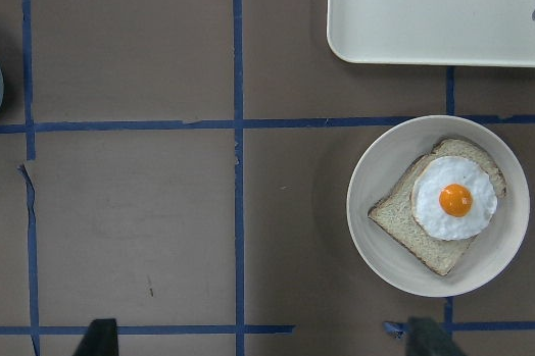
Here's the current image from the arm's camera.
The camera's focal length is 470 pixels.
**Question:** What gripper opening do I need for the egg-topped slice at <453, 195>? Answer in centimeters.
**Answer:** 9.1 centimeters

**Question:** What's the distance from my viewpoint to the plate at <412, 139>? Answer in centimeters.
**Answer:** 52.7 centimeters

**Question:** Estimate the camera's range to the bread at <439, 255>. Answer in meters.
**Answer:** 0.519 meters

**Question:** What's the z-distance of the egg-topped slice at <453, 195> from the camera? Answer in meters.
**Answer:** 0.507 meters

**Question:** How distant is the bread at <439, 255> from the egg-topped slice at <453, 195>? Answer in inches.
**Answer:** 2.7 inches

